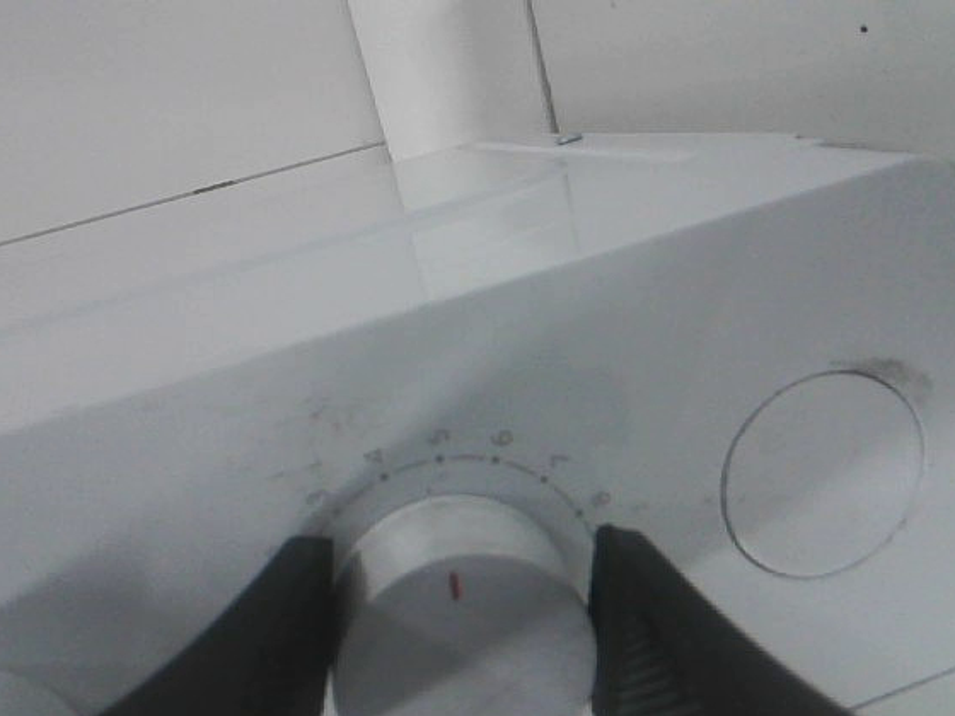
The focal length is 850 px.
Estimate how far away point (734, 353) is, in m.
0.129
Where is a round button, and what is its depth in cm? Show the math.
Pixel: (821, 476)
Opposite edges: (735, 544), (910, 405)
Span in pixels = √((910 − 735)² + (544 − 405)²) = 223 px
Real span ≈ 3.5 cm
Distance = focal length × real span / span in pixels = 850 × 3.5 / 223 = 13.3 cm
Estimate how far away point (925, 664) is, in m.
0.152
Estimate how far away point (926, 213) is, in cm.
13.0
